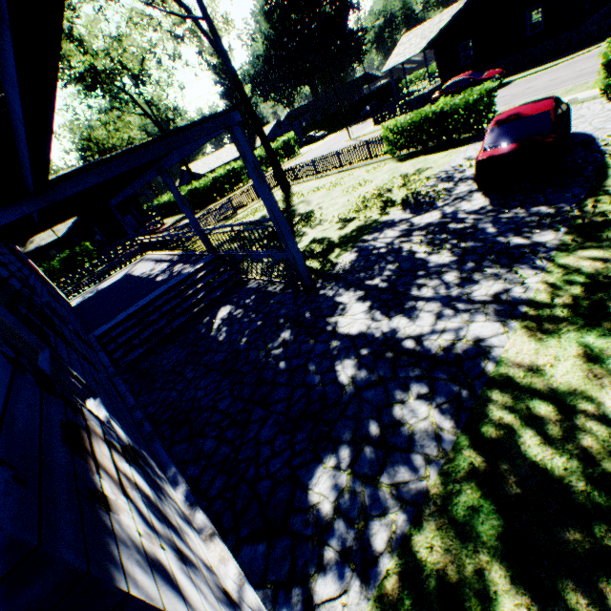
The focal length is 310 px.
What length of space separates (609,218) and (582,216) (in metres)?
0.43

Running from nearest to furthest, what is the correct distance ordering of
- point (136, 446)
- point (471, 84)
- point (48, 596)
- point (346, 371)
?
point (48, 596) < point (136, 446) < point (346, 371) < point (471, 84)

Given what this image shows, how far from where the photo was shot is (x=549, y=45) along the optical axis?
23.7 m

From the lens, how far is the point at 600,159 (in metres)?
7.56

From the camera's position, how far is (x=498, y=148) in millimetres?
7684

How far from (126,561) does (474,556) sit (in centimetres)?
288

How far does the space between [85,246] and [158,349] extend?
30635mm

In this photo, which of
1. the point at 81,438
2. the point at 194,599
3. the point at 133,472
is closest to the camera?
the point at 194,599

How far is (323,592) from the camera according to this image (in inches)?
116

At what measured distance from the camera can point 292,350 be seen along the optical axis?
6.36 meters

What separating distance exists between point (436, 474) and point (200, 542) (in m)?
2.49

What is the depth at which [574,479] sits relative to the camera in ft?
9.45

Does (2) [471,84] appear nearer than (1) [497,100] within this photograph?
No

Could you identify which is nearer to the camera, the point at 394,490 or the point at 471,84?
the point at 394,490

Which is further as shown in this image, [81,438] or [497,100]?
[497,100]

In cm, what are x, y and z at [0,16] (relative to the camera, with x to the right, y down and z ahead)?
(-113, -107, 113)

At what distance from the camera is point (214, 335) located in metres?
8.44

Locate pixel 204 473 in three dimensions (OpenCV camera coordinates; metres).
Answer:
(-1.56, 2.59, 4.72)

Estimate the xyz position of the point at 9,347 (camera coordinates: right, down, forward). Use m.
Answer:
(-2.30, 0.33, 2.37)

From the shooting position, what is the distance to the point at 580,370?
3.66 m

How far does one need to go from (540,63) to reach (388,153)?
653 inches

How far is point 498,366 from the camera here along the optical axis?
4156mm

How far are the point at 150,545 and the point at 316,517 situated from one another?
2.31 metres
